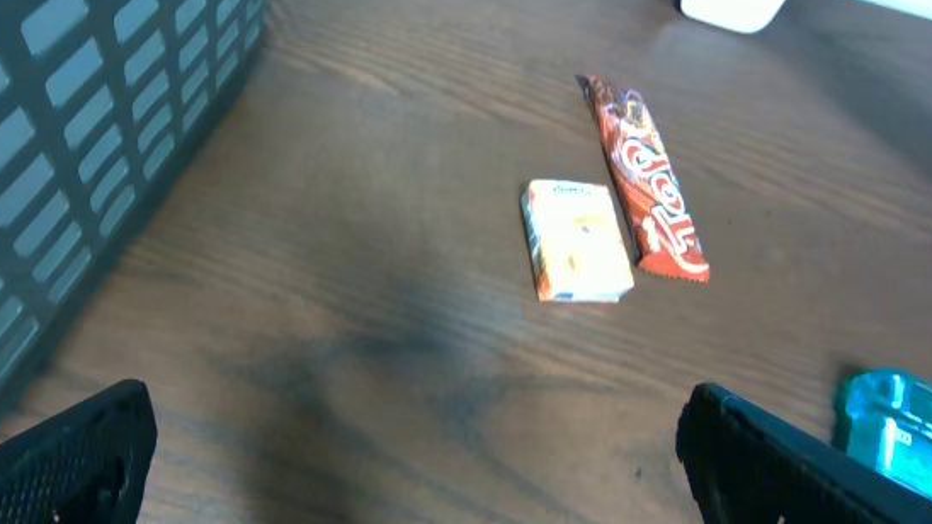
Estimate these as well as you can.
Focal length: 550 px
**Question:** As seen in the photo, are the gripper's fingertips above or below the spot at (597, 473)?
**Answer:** Above.

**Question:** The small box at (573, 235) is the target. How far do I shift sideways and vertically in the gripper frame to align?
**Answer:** Right 9.7 cm and down 8.4 cm.

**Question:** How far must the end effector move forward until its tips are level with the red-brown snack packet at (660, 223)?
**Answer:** 25.0 cm.

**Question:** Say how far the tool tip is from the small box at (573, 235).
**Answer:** 26.0 cm.

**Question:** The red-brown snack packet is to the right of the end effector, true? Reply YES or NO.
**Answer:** YES.

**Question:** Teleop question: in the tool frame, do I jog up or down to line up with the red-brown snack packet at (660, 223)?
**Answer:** Down.

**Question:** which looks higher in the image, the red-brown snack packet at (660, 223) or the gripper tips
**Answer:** The red-brown snack packet at (660, 223).

